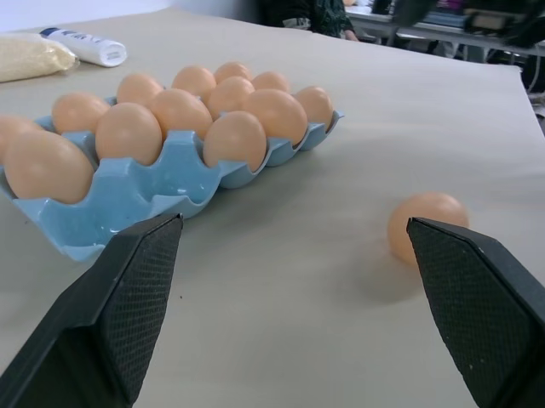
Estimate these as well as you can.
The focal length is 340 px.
What depth does the camera see the loose egg located at (x=420, y=206) at? -> Around 180 mm.
Estimate how far from the lens the egg carton located at (x=163, y=183) is. -> Around 201 mm.
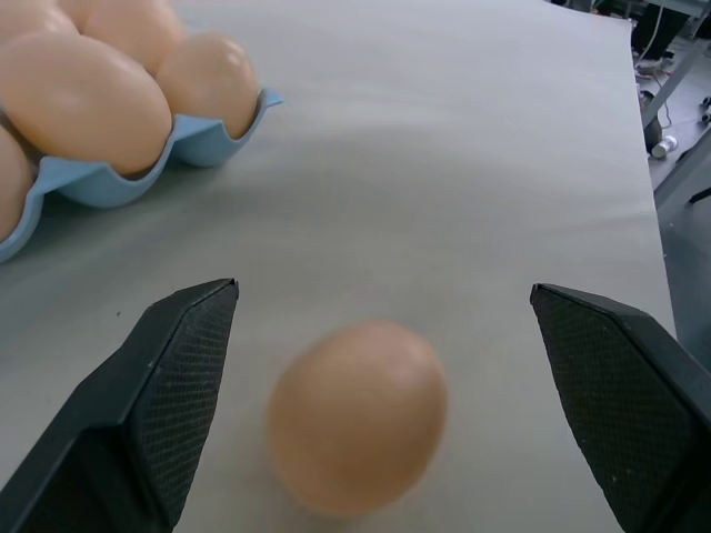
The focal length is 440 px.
What depth does the camera see point (x=143, y=110) at? -> Around 159 mm.
Estimate how far from the lens the egg located at (x=359, y=413) is. -> Around 102 mm.
